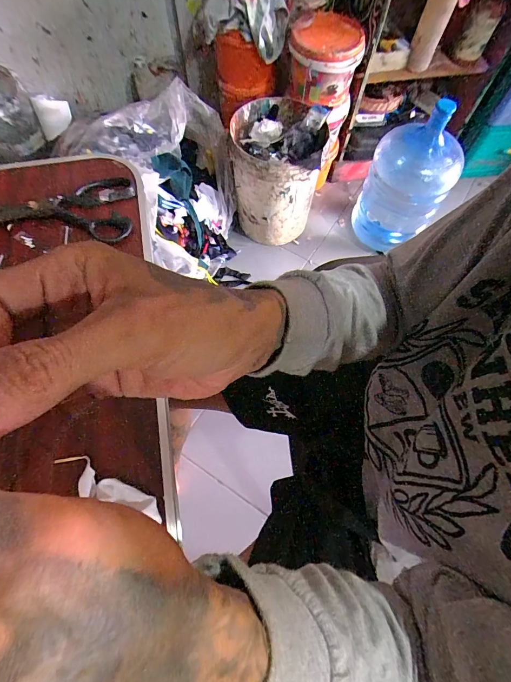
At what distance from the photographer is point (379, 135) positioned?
45.27 inches

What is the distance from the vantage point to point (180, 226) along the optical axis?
105.8 centimetres

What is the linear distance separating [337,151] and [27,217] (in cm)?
106.8

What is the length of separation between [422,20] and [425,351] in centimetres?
106.4

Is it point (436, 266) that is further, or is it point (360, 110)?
point (360, 110)

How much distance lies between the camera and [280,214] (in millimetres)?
1085

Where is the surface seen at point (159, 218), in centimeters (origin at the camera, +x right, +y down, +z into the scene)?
(-28.4, -36.9, 100.4)

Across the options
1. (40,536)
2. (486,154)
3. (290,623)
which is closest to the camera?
(40,536)

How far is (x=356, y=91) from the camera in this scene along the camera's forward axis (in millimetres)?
990

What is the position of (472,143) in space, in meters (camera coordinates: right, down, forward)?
(0.719, -0.658, 1.089)

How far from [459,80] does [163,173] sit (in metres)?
0.930

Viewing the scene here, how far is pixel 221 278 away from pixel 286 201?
33.8 cm

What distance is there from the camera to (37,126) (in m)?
1.147

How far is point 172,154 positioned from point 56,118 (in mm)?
567

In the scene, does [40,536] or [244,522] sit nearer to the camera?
[40,536]

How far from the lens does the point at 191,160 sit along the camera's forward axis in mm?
965

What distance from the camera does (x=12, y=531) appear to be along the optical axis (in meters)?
0.077

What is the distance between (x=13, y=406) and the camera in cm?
10.4

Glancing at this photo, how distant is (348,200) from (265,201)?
413 mm

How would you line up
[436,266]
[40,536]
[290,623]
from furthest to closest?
[436,266], [290,623], [40,536]

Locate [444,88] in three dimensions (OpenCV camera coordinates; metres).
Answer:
(0.587, -0.784, 1.014)

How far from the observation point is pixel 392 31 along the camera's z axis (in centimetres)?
87.1
